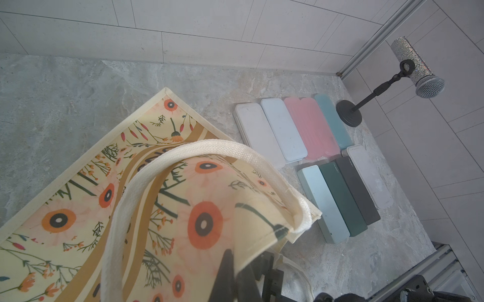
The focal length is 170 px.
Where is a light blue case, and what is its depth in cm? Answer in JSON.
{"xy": [325, 103], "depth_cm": 65.4}
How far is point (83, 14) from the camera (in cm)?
36.2
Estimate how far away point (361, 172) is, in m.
0.572
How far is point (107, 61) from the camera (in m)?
0.440
